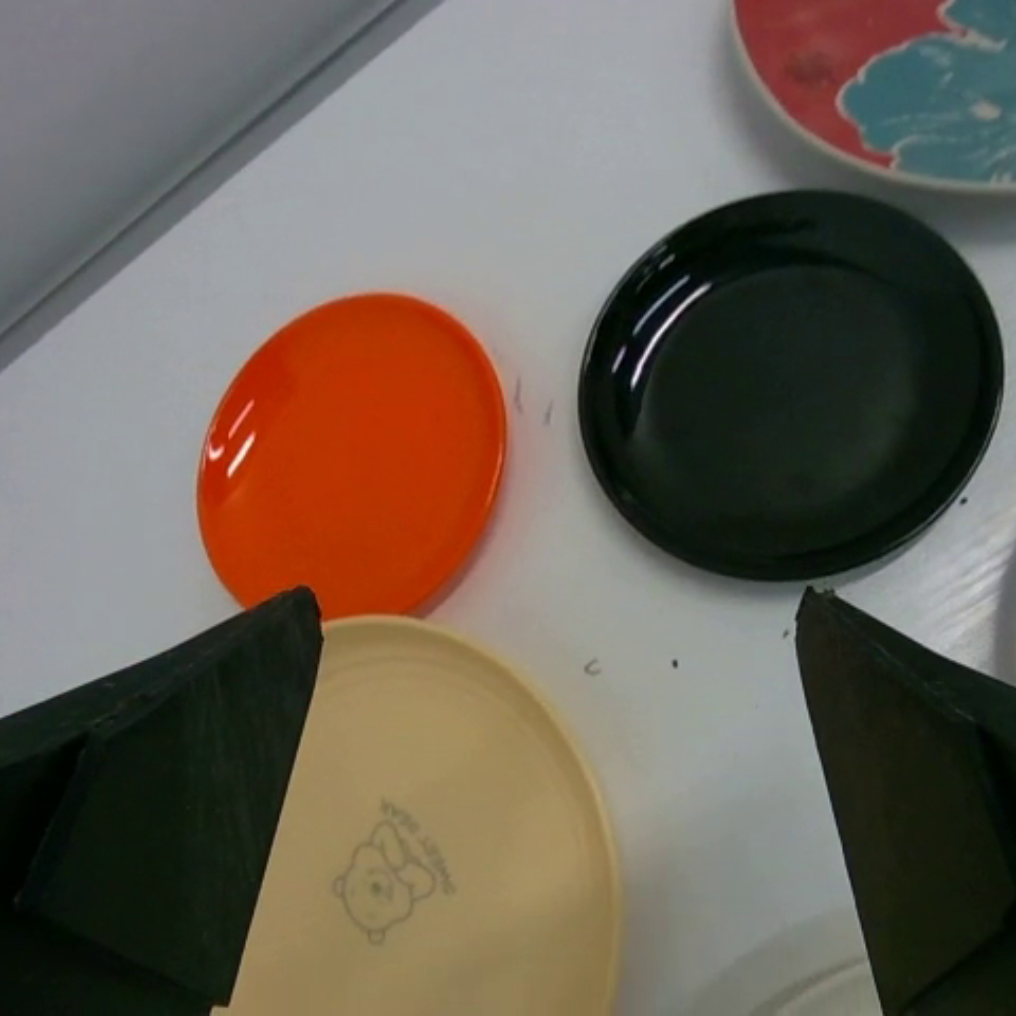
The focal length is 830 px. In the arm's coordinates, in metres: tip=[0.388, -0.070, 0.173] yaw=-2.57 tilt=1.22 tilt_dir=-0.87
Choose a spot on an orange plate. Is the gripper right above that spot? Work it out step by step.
Orange plate: at (352, 466)
Where the gripper would land: (730, 698)
Offset right in the picture: about -0.159 m
Offset up in the picture: about 0.106 m
Picture right, in the arm's axes = (cos(yaw), sin(yaw)) = (cos(-2.57), sin(-2.57)) = (-0.841, -0.541)
Picture up, in the arm's axes = (-sin(yaw), cos(yaw)) = (0.541, -0.841)
Move = offset right * picture right + offset up * picture up = -0.159 * (-0.841, -0.541) + 0.106 * (0.541, -0.841) = (0.191, -0.003) m
Target = tip + move = (0.388, -0.070) + (0.191, -0.003) = (0.579, -0.073) m
Length of the move = sqrt(0.191^2 + (-0.003)^2) = 0.191 m
Lined up (within 0.02 m)? 0.191 >= 0.02, so no
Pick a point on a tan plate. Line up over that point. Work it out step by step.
Tan plate: at (441, 879)
Where the gripper would land: (730, 698)
Offset right in the picture: about -0.112 m
Offset up in the picture: about -0.062 m
Picture right, in the arm's axes = (cos(yaw), sin(yaw)) = (cos(-2.57), sin(-2.57)) = (-0.841, -0.541)
Picture up, in the arm's axes = (-sin(yaw), cos(yaw)) = (0.541, -0.841)
Move = offset right * picture right + offset up * picture up = -0.112 * (-0.841, -0.541) + (-0.062) * (0.541, -0.841) = (0.061, 0.113) m
Target = tip + move = (0.388, -0.070) + (0.061, 0.113) = (0.449, 0.043) m
Length of the move = sqrt(0.061^2 + 0.113^2) = 0.128 m
Lined up to begin with (within 0.02 m)? 0.128 >= 0.02, so no
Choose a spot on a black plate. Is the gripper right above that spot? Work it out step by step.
Black plate: at (792, 371)
Where the gripper would land: (730, 698)
Offset right in the picture: about 0.033 m
Offset up in the picture: about 0.116 m
Picture right, in the arm's axes = (cos(yaw), sin(yaw)) = (cos(-2.57), sin(-2.57)) = (-0.841, -0.541)
Picture up, in the arm's axes = (-sin(yaw), cos(yaw)) = (0.541, -0.841)
Move = offset right * picture right + offset up * picture up = 0.033 * (-0.841, -0.541) + 0.116 * (0.541, -0.841) = (0.035, -0.115) m
Target = tip + move = (0.388, -0.070) + (0.035, -0.115) = (0.423, -0.185) m
Length of the move = sqrt(0.035^2 + (-0.115)^2) = 0.120 m
Lined up (within 0.02 m)? 0.120 >= 0.02, so no
